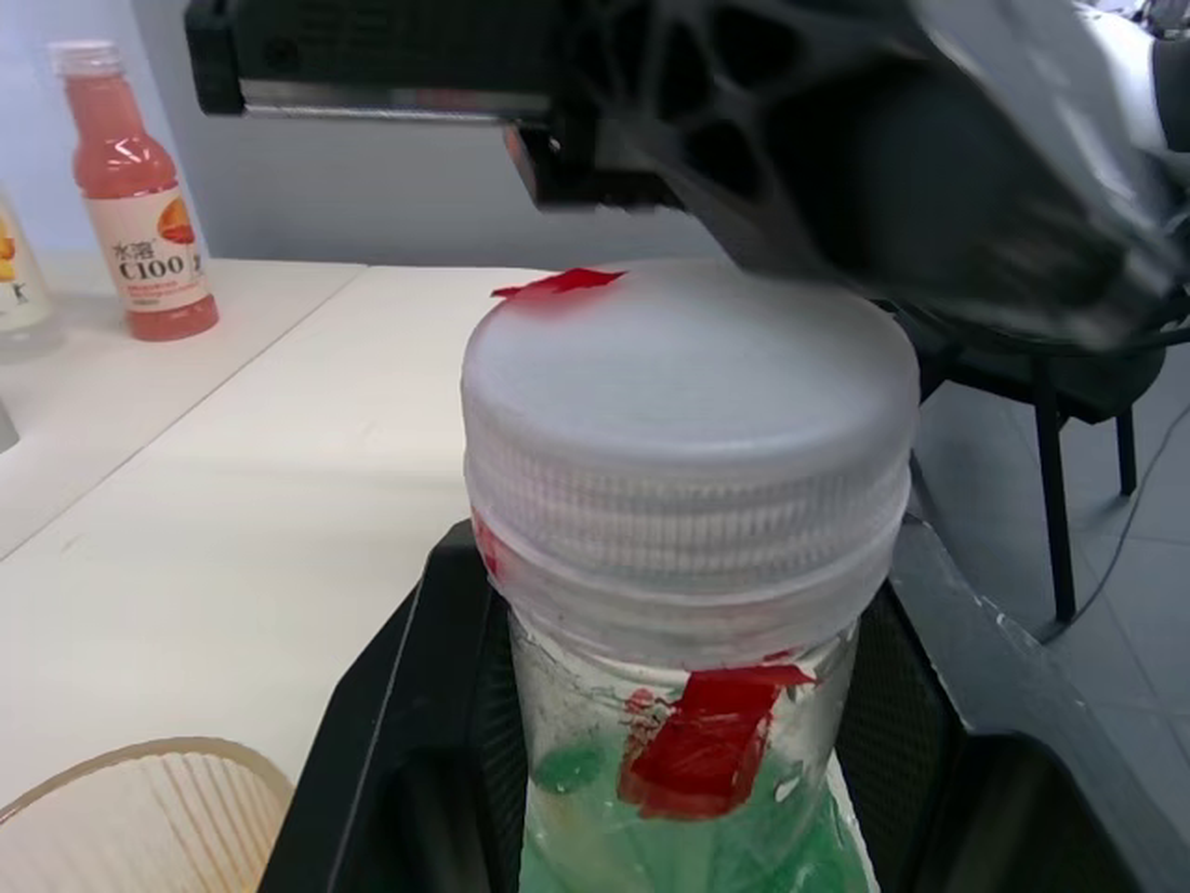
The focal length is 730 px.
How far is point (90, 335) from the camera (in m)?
0.536
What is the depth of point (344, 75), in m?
0.084
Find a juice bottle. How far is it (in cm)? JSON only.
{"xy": [125, 175], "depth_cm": 48.7}
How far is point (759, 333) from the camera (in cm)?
6.3
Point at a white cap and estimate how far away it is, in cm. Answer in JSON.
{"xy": [77, 56], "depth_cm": 45.9}
